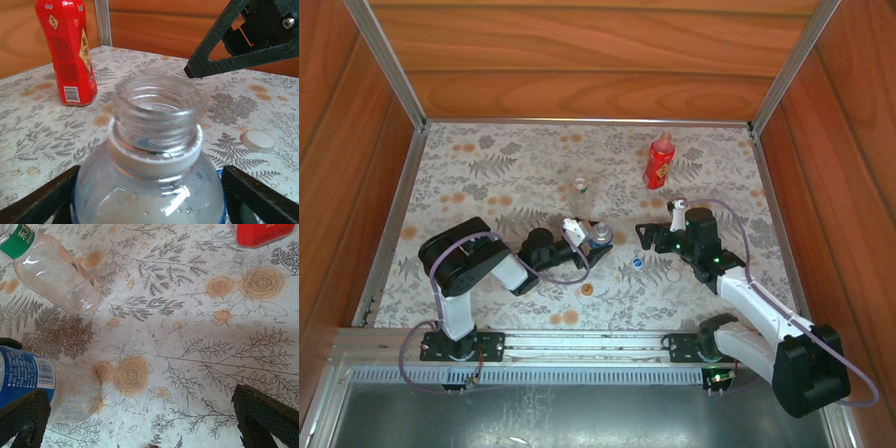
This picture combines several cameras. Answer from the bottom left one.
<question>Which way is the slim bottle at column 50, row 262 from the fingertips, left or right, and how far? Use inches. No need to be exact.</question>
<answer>4 inches to the left, roughly.</answer>
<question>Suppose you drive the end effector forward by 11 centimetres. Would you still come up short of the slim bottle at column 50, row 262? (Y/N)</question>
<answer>Y</answer>
